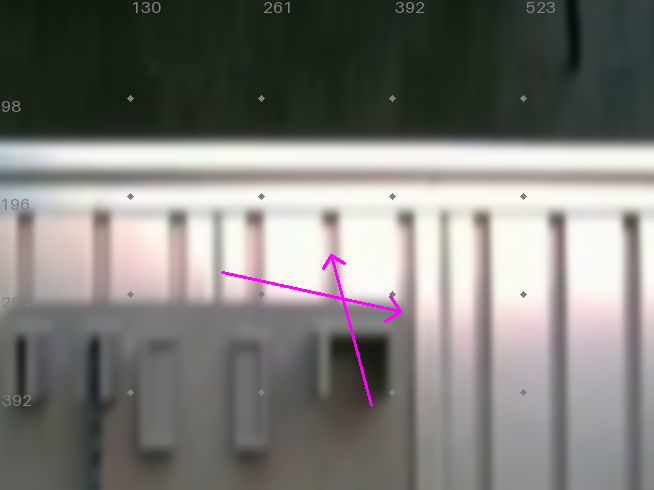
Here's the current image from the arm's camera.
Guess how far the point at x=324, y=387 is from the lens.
It's roughly 448 mm from the lens.
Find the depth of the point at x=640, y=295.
Roughly 509 mm from the viewpoint.
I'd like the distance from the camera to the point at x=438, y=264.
Somewhere near 505 mm.
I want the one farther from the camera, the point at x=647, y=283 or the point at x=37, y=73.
The point at x=37, y=73 is the farther one.
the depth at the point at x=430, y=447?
Its depth is about 493 mm.
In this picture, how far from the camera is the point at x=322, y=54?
The point at x=322, y=54 sits about 1344 mm away.
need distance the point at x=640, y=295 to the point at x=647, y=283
They're about 8 mm apart.
